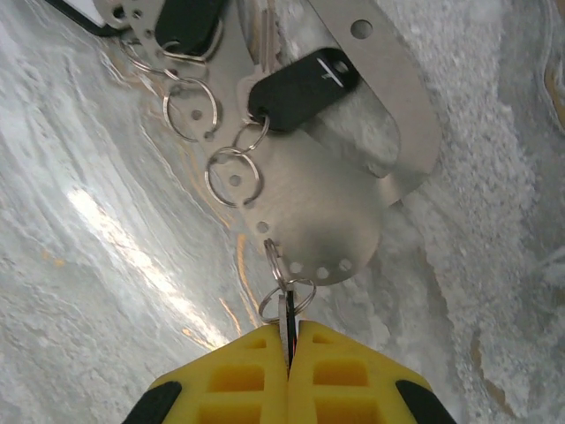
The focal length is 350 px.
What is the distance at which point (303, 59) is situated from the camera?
0.133 meters

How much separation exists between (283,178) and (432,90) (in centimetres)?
6.9

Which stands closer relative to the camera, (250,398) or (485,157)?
(250,398)

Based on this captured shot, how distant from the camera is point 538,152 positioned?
13.3 cm

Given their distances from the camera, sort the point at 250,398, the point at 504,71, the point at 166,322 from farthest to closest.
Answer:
1. the point at 166,322
2. the point at 504,71
3. the point at 250,398

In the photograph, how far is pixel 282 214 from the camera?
0.451 feet

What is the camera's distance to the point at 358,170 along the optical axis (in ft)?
0.451

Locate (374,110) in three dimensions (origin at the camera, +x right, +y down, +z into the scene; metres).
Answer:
(0.037, -0.041, 0.139)

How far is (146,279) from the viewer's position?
153 mm

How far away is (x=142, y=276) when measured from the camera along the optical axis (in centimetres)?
15.3

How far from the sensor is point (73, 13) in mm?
148

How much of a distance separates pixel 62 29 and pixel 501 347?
0.230 metres

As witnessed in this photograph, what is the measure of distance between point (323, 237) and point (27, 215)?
5.33 inches

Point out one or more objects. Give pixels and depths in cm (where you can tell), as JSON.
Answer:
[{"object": "thin dark strip", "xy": [290, 325], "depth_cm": 8.7}, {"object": "shiny flat metal plate", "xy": [335, 212], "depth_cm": 13.4}, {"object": "small silvery wire keyring", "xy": [287, 300]}, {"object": "keys", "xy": [305, 88], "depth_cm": 13.3}]

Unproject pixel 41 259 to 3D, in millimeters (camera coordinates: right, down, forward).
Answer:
(-112, 22, 158)

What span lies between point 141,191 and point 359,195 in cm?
9.3

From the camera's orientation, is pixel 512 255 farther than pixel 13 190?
No

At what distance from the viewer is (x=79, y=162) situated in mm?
153
